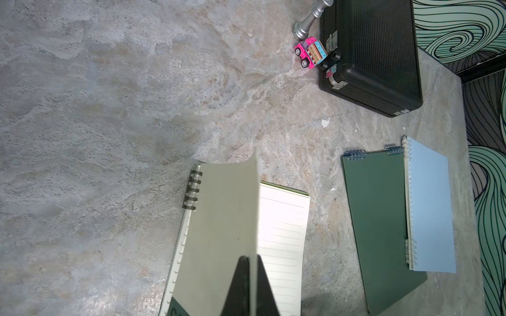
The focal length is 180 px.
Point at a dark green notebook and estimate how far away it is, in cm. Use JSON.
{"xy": [375, 170], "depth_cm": 35.5}
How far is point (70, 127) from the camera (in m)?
0.187
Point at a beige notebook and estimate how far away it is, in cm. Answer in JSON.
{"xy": [283, 211], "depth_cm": 26.8}
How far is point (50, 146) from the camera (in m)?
0.179
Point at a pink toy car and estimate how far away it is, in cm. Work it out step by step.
Pixel: (310, 49)
Edge pixels: (303, 40), (316, 64)
Size in the image = √((316 − 303)² + (64 − 40)²) = 27 px
Actual size ≈ 4.4 cm
Distance = focal length × actual size / size in the image = 180 × 4.4 / 27 = 29.3 cm
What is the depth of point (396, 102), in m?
0.330
